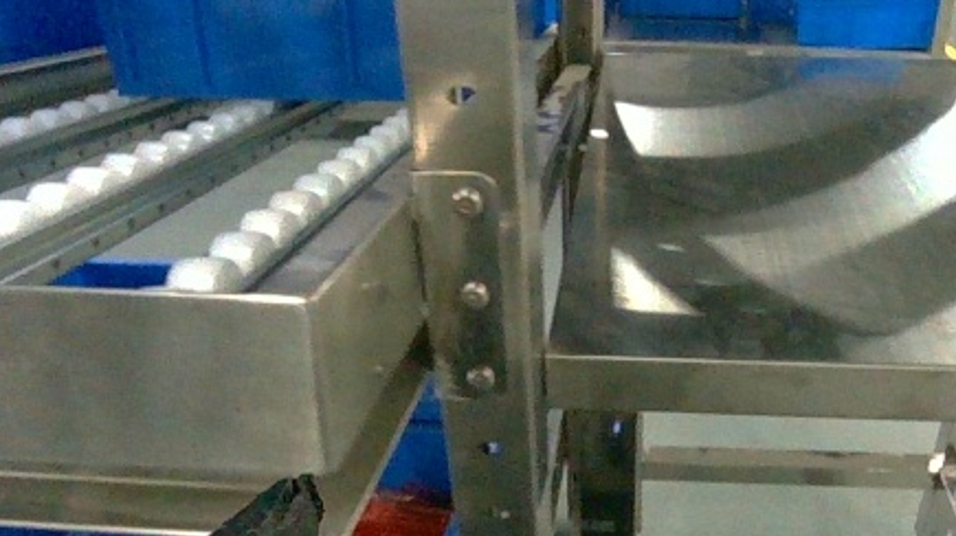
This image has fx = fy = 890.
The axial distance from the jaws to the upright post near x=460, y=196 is 30.0 cm.
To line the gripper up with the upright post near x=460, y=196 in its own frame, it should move 7.3 cm left and 9.2 cm down.
